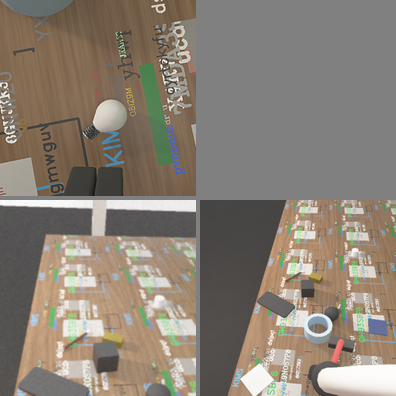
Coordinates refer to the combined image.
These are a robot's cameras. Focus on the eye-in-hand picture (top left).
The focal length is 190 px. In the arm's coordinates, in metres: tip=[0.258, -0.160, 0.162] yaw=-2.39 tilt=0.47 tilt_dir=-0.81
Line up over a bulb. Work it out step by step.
Bulb: pixel (107, 119)
Going straight down, the gripper lands at: (108, 145)
Offset right in the image ≈ 0.000 m
Offset up in the image ≈ 0.028 m
Image right, in the arm's axes = (cos(yaw), sin(yaw)) = (cos(-2.39), sin(-2.39)) = (-0.731, -0.683)
Image up, in the arm's axes = (-sin(yaw), cos(yaw)) = (0.683, -0.731)
Move = offset right × image right + offset up × image up = 0.000 × (-0.731, -0.683) + 0.028 × (0.683, -0.731) = (0.019, -0.020) m
Target = tip + move = (0.258, -0.160) + (0.019, -0.020) = (0.277, -0.180) m
Distance to move = √(0.019² + (-0.020)²) = 0.028 m
Lined up before moving (within 0.02 m)? 0.028 ≥ 0.02, so no
